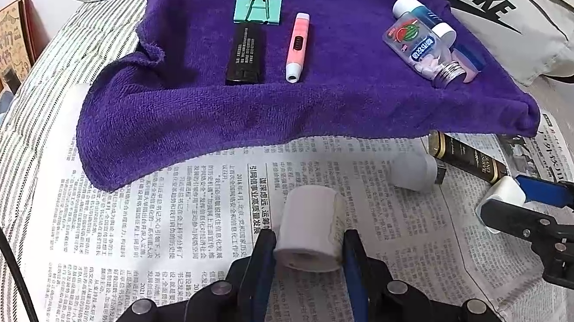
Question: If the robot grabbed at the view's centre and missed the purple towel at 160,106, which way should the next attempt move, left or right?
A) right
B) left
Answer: B) left

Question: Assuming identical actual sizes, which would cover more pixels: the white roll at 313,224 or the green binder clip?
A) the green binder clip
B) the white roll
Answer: B) the white roll

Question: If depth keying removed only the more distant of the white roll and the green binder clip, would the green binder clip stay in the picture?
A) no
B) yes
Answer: A) no

